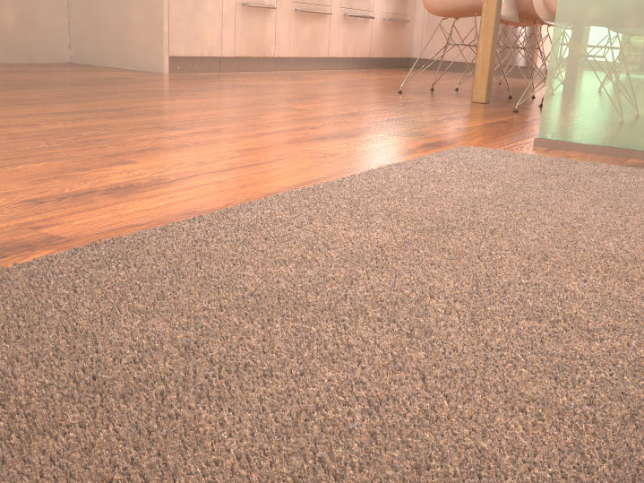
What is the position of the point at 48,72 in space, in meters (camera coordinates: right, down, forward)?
(-1.38, -0.85, 4.14)

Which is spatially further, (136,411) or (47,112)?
(47,112)

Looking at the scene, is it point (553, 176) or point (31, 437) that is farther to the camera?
point (553, 176)

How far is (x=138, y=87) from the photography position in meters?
3.64

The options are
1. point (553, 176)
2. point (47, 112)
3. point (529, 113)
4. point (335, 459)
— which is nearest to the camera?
point (335, 459)

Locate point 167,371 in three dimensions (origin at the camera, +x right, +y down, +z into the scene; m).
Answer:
(-0.13, 0.11, 0.68)

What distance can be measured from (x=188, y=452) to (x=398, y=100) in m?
3.45

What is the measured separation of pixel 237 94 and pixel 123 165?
1.93m

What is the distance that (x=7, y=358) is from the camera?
0.70 meters

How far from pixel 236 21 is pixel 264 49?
0.37 meters

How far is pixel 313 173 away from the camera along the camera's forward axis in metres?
1.81

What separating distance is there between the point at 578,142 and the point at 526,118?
983 mm

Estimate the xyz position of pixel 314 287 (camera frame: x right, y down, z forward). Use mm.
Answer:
(-8, 54, 932)

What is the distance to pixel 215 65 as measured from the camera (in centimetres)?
503

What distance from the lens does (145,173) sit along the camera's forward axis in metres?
1.68

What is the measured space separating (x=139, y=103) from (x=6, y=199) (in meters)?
1.68

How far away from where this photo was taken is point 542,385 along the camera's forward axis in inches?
27.6

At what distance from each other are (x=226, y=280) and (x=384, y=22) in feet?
20.8

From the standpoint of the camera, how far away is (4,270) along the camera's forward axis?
92 cm

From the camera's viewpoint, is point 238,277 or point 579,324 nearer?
point 579,324

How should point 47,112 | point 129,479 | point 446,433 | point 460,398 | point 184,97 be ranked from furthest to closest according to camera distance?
point 184,97
point 47,112
point 460,398
point 446,433
point 129,479

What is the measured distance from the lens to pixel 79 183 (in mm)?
1542

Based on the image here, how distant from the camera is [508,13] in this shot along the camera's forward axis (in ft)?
14.5
